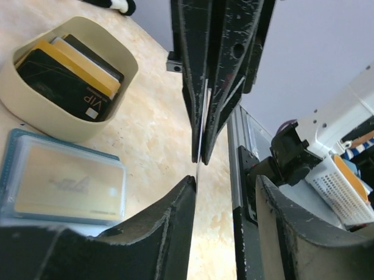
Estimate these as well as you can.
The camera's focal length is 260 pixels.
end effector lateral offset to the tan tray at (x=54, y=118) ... Left 16 centimeters.
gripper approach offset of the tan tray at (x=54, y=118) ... 9 centimeters.
